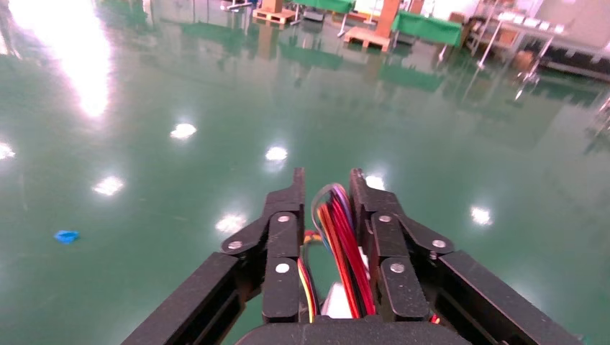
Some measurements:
Q: I need to know which is nearer the camera, the spot at pixel (x=512, y=269) or the spot at pixel (x=16, y=61). Reply in plain English.
A: In the depth comparison of the spot at pixel (x=512, y=269) and the spot at pixel (x=16, y=61), the closer one is the spot at pixel (x=512, y=269).
Q: the spot at pixel (x=530, y=258) or the spot at pixel (x=352, y=95) nearer to camera
Reply in plain English.
A: Looking at the spot at pixel (x=530, y=258) and the spot at pixel (x=352, y=95), the camera sits closer to the spot at pixel (x=530, y=258).
Q: Figure out the depth difference between the spot at pixel (x=442, y=120) and the closer spot at pixel (x=319, y=166)
Reply in plain English.
A: Compared with the spot at pixel (x=319, y=166), the spot at pixel (x=442, y=120) is farther from the lens by 4.0 feet.
